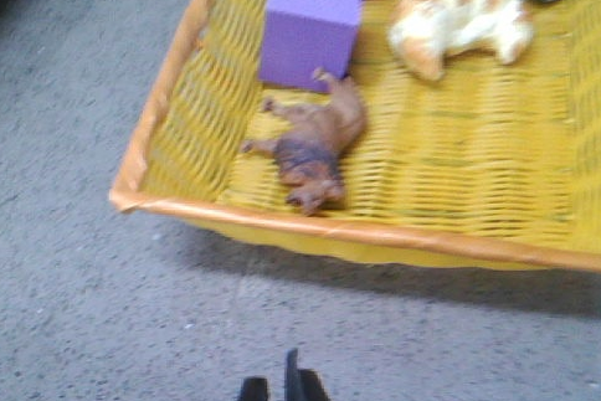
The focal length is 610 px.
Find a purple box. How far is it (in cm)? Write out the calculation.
Position in the image: (314, 8)
Edges: (265, 23), (357, 33)
Span in pixels = sqrt((357 - 265)^2 + (33 - 23)^2) = 93 px
Actual span: about 5.8 cm
Depth = focal length * actual span / span in pixels = 610 * 5.8 / 93 = 38.0 cm
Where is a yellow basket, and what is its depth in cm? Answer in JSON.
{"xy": [532, 163], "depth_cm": 39.3}
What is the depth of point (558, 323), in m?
0.341
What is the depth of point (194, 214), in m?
0.296
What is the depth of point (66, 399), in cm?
32.7
